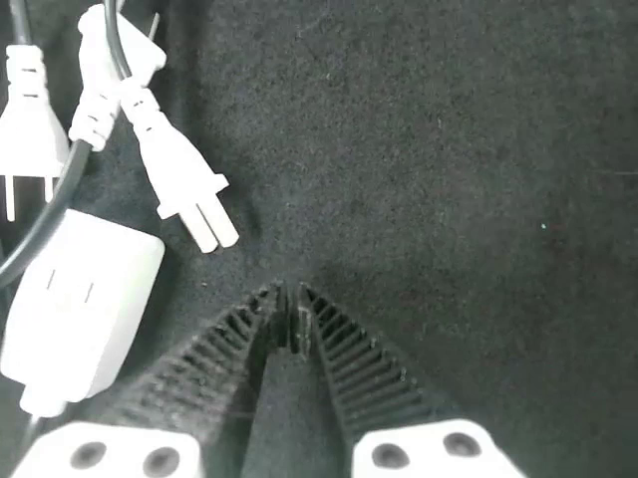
**How far is the spot at (425, 119) from the socket at (84, 303), in centimeters? Format: JSON**
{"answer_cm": 10.9}

**Measure the straight-line distance from the notched plug at (184, 180) to the two-prong plug at (26, 130). Measure in centimeters. Format: JSON**
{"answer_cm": 4.9}

**Which object lies further away from the lens, the socket at (84, 303) or the spot at (404, 73)? Format: JSON**
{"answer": "spot at (404, 73)"}

**How far is the notched plug at (184, 180) from me, looking through this camera, in centimeters? Format: JSON**
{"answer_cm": 12.7}

**How far is the two-prong plug at (26, 130) from me, looking through this camera, in centimeters? Format: JSON**
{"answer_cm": 13.0}

**How far off is the spot at (497, 62) from whoever took this picture, in centimeters? Format: JSON**
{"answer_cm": 13.7}

**Say the depth of the spot at (163, 91). Measure in centimeters. Format: JSON**
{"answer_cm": 14.3}

**Based on this photo, what's the distance between the spot at (497, 62) and the spot at (404, 73), in centimeters? Format: JSON**
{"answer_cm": 2.8}

